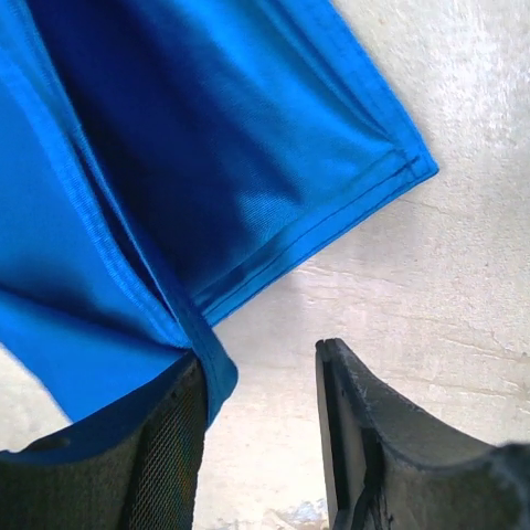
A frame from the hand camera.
<question>Which side of centre, left or right, is the only one the part of the napkin near column 97, row 166 is present in?</question>
<answer>left</answer>
<question>With the camera turning rightward, would whatever is at the centre of the current view leave the shot later or earlier than the napkin near column 97, row 166?</question>
<answer>later</answer>
